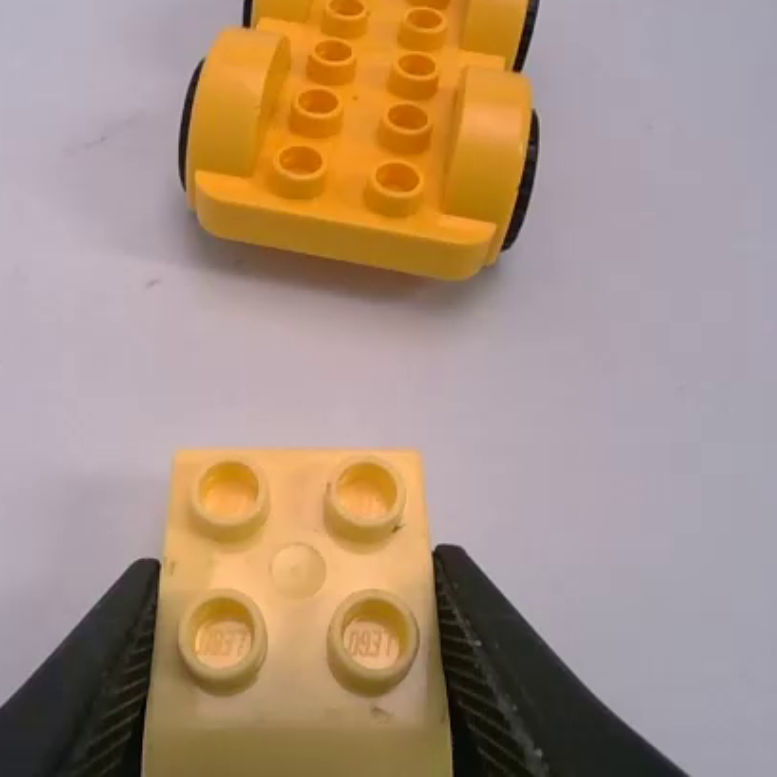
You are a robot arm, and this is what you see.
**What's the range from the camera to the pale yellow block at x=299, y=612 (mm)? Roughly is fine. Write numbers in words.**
eighty-four millimetres

